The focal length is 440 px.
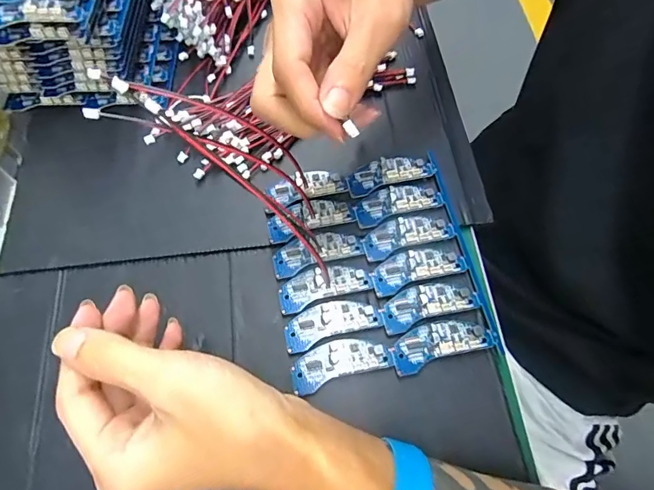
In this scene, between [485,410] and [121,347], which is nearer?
[121,347]

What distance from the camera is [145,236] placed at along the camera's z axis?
0.326m

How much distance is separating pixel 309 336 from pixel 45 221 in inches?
8.69

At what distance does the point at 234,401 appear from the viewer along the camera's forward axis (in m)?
0.178

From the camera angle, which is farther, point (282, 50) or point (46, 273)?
point (46, 273)

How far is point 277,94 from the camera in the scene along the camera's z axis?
0.753 feet

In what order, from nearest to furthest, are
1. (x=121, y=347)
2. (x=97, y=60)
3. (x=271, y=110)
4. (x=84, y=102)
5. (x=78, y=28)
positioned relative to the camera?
(x=121, y=347), (x=271, y=110), (x=78, y=28), (x=97, y=60), (x=84, y=102)

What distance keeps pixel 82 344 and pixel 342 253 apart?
175mm

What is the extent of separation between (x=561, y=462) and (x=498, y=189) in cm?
26.7

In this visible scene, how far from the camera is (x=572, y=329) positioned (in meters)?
0.413

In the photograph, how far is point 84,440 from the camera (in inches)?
7.17

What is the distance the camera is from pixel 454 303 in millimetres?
296

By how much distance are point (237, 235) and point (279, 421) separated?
0.169m

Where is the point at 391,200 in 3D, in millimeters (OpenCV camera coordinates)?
(47, -33, 328)

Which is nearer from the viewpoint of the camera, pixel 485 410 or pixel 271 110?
pixel 271 110

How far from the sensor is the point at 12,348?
0.931ft

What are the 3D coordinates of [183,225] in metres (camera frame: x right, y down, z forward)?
(-0.109, -0.015, 0.333)

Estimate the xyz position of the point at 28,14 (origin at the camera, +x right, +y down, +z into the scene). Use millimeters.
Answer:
(-203, -157, 293)

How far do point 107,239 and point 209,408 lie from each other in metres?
0.202

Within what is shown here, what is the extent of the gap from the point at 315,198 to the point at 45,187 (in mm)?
214

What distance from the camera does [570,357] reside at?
16.55 inches

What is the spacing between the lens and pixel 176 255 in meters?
0.318

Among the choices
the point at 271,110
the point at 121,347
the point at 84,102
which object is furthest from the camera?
the point at 84,102
